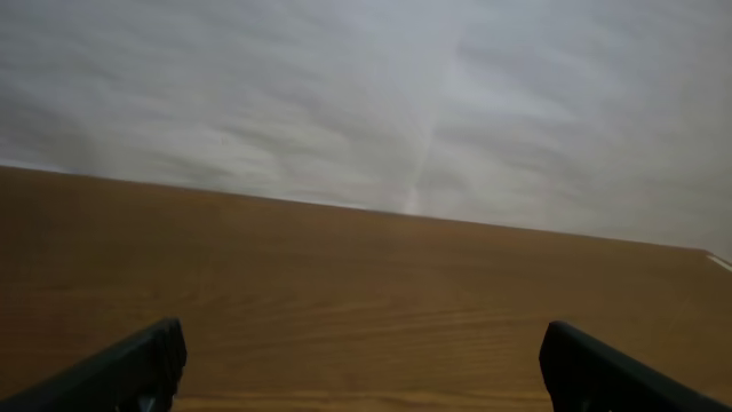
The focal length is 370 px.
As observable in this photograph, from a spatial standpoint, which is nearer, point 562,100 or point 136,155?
point 136,155

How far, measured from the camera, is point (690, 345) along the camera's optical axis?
0.506 meters

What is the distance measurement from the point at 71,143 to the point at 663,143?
1060 millimetres

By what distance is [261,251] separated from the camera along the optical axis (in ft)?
1.612

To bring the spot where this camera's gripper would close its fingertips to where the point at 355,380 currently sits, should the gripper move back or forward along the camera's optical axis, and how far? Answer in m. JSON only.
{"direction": "forward", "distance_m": 0.237}

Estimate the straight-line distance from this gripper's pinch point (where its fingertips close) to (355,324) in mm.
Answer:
319

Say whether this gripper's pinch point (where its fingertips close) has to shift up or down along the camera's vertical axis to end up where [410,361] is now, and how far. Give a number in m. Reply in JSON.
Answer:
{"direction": "down", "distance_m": 0.119}

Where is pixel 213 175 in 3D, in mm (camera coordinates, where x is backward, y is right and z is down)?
(-616, -243, -52)

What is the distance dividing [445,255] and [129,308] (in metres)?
0.430

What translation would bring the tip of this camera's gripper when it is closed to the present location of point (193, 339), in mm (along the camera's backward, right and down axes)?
(-241, -152, 86)

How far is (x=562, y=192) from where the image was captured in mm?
745

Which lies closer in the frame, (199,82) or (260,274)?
(260,274)

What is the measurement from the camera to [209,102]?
566 mm

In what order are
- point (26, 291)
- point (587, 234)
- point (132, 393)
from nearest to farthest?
point (132, 393)
point (26, 291)
point (587, 234)

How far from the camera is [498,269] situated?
0.587 m

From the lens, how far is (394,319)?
42.2 cm

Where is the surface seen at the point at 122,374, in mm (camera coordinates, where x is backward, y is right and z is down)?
(-76, -49, 35)

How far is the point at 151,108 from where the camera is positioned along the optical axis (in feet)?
1.821

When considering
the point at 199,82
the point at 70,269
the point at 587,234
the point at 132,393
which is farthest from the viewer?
the point at 587,234

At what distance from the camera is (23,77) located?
0.510 meters

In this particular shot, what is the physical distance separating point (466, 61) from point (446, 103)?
7.2cm

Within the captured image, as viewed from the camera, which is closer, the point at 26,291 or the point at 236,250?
the point at 26,291

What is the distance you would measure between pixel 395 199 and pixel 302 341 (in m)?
0.378

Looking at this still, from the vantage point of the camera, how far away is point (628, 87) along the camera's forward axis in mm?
665

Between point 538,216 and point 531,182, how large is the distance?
8.6 centimetres

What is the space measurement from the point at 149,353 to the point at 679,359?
620 millimetres

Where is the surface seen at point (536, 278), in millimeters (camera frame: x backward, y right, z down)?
(-588, 283, 114)
